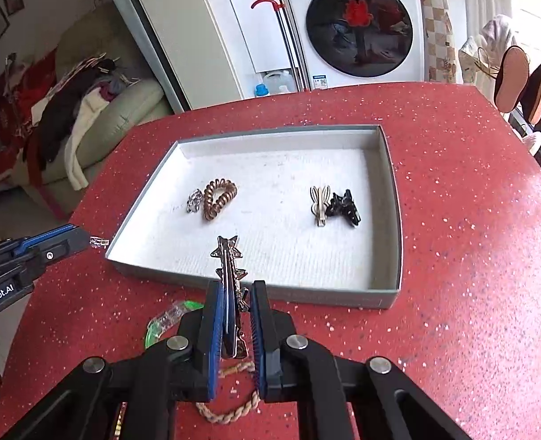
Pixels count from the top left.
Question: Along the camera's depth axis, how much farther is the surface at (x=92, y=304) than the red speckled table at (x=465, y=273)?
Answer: by 6.6 centimetres

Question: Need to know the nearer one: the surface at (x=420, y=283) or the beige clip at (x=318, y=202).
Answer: Looks like the surface at (x=420, y=283).

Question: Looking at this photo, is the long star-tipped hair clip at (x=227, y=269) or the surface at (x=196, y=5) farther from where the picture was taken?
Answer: The surface at (x=196, y=5) lies farther out.

